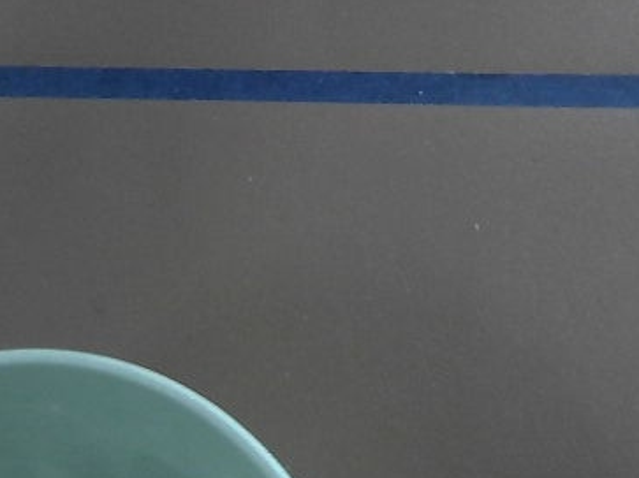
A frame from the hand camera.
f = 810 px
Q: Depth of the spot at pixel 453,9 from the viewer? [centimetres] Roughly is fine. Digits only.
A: 24
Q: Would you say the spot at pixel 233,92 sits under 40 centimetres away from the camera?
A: Yes
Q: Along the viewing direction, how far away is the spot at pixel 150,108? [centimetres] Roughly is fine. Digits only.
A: 24
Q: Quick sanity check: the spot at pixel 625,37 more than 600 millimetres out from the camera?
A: No
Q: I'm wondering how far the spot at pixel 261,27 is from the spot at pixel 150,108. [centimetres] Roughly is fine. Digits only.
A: 4
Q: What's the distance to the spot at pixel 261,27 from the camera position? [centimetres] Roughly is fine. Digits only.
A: 25
